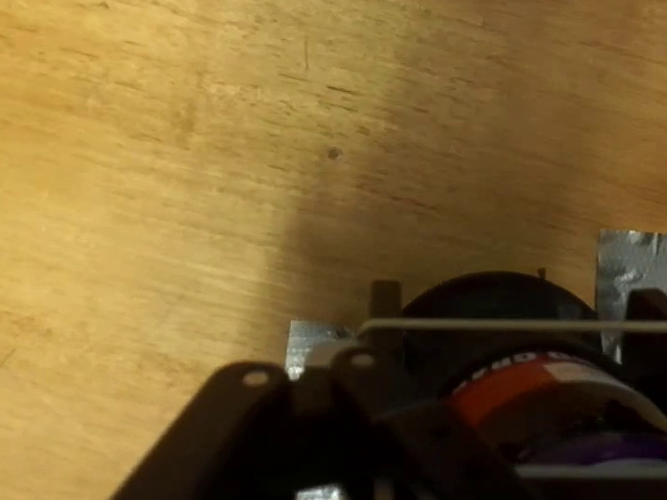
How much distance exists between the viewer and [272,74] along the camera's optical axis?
0.256 m

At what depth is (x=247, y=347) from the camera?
266 millimetres

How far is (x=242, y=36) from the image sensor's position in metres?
0.255

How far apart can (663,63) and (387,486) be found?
0.219 meters

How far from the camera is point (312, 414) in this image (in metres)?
0.117

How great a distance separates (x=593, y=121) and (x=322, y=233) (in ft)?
0.371

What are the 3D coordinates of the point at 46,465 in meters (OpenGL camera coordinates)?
(-0.108, -0.081, -0.271)

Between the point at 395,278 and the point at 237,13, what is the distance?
116mm

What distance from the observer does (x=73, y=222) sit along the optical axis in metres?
0.263

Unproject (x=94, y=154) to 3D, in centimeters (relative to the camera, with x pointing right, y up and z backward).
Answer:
(-8.8, 3.6, -26.1)

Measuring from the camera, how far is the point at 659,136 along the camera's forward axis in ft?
0.835

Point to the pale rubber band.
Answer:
[537, 326]

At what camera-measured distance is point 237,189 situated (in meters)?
0.261

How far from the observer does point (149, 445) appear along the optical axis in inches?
10.63

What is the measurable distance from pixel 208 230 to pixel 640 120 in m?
0.171
